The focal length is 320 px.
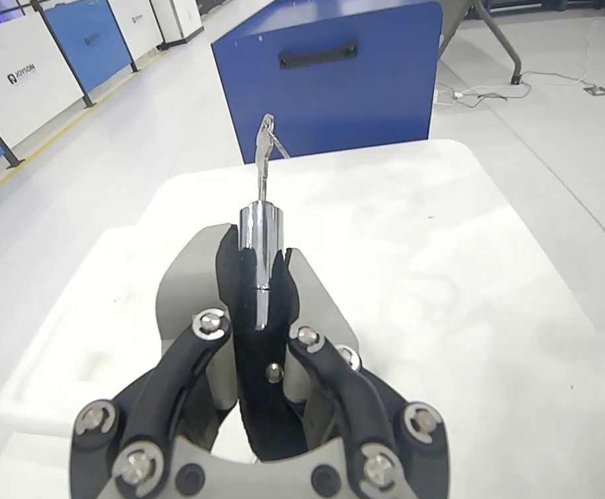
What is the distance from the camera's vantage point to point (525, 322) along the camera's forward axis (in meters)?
0.328

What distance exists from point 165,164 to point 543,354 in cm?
223.9

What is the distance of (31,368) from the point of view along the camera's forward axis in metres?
0.301

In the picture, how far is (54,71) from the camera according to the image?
10.270ft

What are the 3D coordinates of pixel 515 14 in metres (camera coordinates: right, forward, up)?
(2.209, 3.392, 2.434)

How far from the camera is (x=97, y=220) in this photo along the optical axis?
171.6 centimetres

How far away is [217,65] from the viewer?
2.008 ft

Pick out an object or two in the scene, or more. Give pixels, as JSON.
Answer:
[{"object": "small key", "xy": [264, 151]}]

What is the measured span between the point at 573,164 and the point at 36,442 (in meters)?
2.015

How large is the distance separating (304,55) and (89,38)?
470.9 cm

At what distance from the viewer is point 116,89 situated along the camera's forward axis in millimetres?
3998

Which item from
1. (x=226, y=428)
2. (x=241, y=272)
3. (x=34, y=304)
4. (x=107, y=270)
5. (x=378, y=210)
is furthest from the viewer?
(x=34, y=304)

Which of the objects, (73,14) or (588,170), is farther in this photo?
(73,14)

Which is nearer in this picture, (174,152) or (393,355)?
(393,355)

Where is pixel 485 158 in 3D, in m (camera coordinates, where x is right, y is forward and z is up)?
(0.883, 1.630, 0.439)

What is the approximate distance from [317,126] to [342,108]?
6.1 centimetres

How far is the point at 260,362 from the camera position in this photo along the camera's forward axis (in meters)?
0.103

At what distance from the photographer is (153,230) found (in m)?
0.475
